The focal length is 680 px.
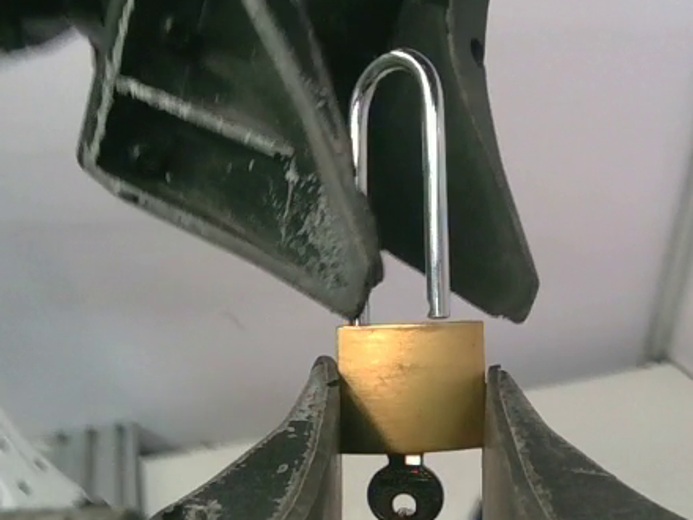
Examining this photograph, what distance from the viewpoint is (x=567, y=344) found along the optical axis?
92.5 centimetres

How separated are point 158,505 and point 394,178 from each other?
0.58 m

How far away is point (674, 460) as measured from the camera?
72.5 centimetres

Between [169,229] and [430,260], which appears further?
[169,229]

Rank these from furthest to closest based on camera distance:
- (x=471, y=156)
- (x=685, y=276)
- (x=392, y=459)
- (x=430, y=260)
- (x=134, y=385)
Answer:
(x=685, y=276) → (x=134, y=385) → (x=471, y=156) → (x=430, y=260) → (x=392, y=459)

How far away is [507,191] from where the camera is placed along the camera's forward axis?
0.582 feet

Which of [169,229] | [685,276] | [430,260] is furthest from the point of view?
[685,276]

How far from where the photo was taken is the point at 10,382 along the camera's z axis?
29.27 inches

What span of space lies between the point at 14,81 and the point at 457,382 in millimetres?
615

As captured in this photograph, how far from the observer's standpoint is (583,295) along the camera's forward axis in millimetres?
903

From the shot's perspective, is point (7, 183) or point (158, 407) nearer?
point (7, 183)

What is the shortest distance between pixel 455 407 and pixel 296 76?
73mm

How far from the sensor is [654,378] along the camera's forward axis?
2.890 feet

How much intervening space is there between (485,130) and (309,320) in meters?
0.63

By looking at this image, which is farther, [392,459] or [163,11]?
[163,11]

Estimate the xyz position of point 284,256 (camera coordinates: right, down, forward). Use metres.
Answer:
(-0.012, -0.001, 0.142)

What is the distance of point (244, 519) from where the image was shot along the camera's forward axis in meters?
0.07

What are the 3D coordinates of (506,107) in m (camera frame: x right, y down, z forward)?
(0.182, -0.171, 0.764)

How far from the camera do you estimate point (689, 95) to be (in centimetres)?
81.9

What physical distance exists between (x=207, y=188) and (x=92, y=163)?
0.090 feet

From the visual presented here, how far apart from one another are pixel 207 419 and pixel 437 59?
2.299 feet

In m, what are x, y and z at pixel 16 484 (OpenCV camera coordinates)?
(-0.204, 0.140, 0.439)

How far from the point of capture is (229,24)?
0.514 ft
